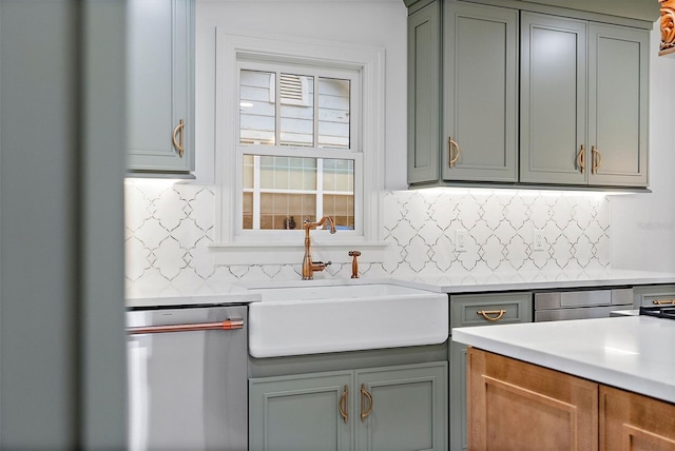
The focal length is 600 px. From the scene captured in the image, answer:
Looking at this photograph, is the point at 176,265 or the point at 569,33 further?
the point at 569,33

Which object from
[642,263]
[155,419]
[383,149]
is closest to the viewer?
[155,419]

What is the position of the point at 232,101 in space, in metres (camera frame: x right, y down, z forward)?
(-0.53, -0.62, 3.03)

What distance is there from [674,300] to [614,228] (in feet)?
2.82

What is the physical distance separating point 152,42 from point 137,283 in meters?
1.07

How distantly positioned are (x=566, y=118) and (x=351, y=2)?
1.38m

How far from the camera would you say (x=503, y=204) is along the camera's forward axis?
362cm

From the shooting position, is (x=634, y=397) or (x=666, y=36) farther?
(x=666, y=36)

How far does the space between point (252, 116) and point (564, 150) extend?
176 centimetres

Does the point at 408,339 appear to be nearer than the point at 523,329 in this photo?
No

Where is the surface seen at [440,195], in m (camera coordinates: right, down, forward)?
(0.59, -0.17, 3.46)

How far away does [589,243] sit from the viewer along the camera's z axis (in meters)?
3.89

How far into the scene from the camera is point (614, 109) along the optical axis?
357cm

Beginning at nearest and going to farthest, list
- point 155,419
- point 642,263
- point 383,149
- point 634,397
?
point 634,397
point 155,419
point 383,149
point 642,263

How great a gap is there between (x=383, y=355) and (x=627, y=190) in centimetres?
203

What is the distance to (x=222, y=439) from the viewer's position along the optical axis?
2316mm

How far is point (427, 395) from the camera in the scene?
2.67 meters

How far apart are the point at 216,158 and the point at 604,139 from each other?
225 cm

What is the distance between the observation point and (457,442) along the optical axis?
275cm

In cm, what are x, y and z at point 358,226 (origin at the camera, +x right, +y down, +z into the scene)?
(11, 0, 335)

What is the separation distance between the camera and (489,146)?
127 inches

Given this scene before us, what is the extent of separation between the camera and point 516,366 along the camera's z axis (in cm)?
140

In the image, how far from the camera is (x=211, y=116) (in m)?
3.00
